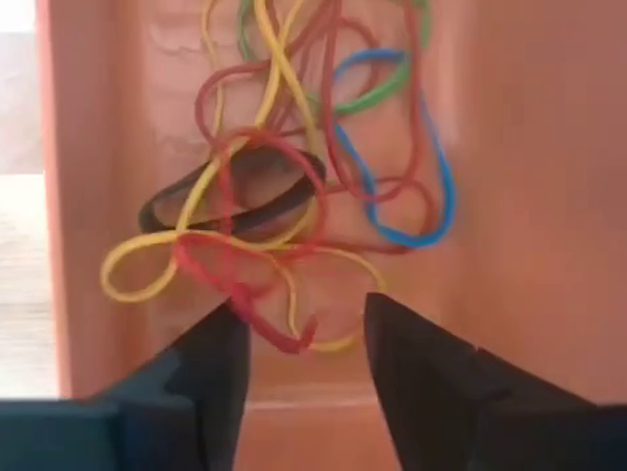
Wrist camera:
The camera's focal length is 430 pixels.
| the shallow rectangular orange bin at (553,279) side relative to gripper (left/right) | Right. |
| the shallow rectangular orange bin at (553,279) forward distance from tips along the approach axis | 12 mm. |
